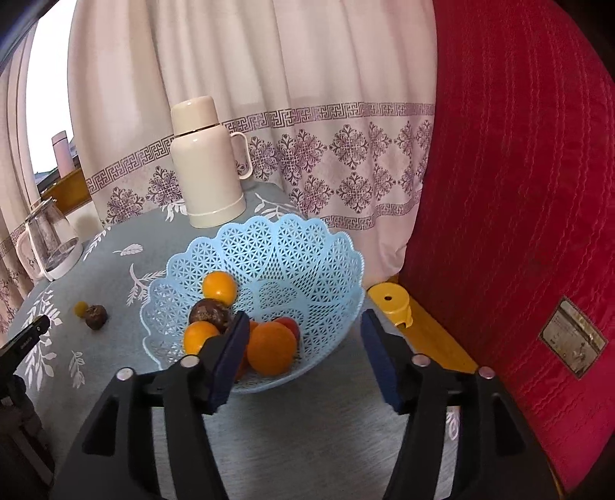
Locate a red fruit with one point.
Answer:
(290, 325)

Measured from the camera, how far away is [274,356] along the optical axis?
0.476 feet

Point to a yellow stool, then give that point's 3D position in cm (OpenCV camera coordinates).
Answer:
[392,304], at (37.1, 21.8, 94.5)

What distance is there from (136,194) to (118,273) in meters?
0.357

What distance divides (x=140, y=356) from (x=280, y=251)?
0.210 m

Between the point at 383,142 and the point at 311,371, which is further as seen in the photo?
the point at 383,142

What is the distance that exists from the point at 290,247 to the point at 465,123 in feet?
2.832

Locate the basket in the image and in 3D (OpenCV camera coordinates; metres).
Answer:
(292, 246), at (-0.015, -0.008, 0.280)

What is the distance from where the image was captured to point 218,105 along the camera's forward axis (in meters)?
0.518

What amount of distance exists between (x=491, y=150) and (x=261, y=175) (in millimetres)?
799

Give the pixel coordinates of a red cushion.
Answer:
(519, 212)

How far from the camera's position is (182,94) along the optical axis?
1.549ft

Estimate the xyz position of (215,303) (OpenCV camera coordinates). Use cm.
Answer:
(-8.6, 4.8, 21.3)

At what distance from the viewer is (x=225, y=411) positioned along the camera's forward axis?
147 mm

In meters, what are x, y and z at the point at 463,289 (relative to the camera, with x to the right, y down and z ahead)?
(0.641, 0.145, 0.795)

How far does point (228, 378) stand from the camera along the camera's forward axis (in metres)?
0.077

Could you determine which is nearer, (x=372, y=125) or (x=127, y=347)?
(x=127, y=347)

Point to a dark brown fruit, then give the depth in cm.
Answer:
(210, 312), 20.4 cm

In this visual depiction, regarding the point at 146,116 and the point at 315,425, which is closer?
the point at 315,425

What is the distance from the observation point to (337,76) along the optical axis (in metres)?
0.567

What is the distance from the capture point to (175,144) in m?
0.349

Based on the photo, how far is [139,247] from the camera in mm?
390
